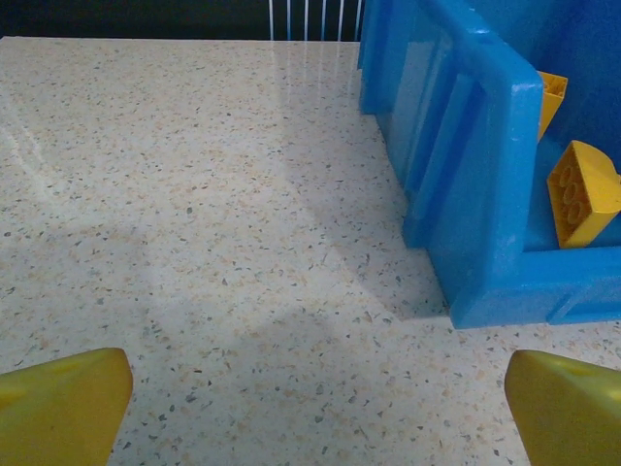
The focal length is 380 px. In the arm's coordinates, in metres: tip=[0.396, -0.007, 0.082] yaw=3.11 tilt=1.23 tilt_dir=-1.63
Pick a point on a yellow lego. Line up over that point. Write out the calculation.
Yellow lego: pixel (582, 192)
Going straight down, the gripper lands at: (305, 447)
Offset right in the picture ≈ 0.152 m
Offset up in the picture ≈ 0.124 m
Picture right, in the arm's axes = (cos(yaw), sin(yaw)) = (cos(3.11), sin(3.11)) = (-1.000, 0.032)
Picture up, in the arm's axes = (-sin(yaw), cos(yaw)) = (-0.032, -1.000)
Move = offset right · picture right + offset up · picture up = 0.152 · (-1.000, 0.032) + 0.124 · (-0.032, -1.000) = (-0.156, -0.119) m
New position = tip + move = (0.396, -0.007) + (-0.156, -0.119) = (0.240, -0.126) m
Distance to move = √((-0.156)² + (-0.119)²) = 0.196 m
Already lined up (within 0.02 m)? 0.196 ≥ 0.02, so no
